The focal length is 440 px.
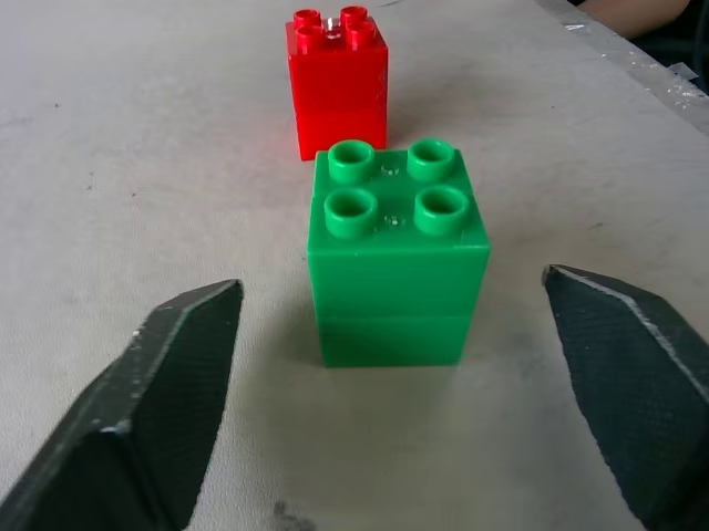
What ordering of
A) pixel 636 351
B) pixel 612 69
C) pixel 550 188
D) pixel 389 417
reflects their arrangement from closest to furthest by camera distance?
1. pixel 636 351
2. pixel 389 417
3. pixel 550 188
4. pixel 612 69

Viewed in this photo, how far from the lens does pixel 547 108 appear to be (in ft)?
0.578

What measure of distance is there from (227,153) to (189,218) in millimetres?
36

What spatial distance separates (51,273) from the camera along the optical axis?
4.89 inches

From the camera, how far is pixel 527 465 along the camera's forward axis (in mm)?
86

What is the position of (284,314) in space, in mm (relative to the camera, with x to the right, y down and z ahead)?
(-18, 12, 112)

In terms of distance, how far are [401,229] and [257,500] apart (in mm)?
59

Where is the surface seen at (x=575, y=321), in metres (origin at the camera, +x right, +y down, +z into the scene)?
(0.044, 0.011, 0.086)

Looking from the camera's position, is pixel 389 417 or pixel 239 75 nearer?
pixel 389 417

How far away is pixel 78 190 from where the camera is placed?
0.491ft

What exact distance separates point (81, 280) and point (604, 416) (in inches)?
5.18

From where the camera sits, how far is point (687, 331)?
6.5 cm

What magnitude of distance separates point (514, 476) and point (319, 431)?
0.040 meters

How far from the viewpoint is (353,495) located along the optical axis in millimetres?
84

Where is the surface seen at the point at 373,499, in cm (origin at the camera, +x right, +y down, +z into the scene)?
(0.4, 4.5, 8.4)

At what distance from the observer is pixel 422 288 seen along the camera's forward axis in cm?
8.6

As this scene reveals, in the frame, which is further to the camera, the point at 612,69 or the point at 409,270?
the point at 612,69

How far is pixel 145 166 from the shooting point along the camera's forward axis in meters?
0.158

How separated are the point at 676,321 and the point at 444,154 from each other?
0.169 feet

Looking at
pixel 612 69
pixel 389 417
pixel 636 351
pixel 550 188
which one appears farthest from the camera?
pixel 612 69

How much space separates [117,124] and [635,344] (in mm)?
192

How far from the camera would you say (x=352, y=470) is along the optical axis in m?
0.087

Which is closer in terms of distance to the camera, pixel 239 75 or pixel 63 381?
pixel 63 381
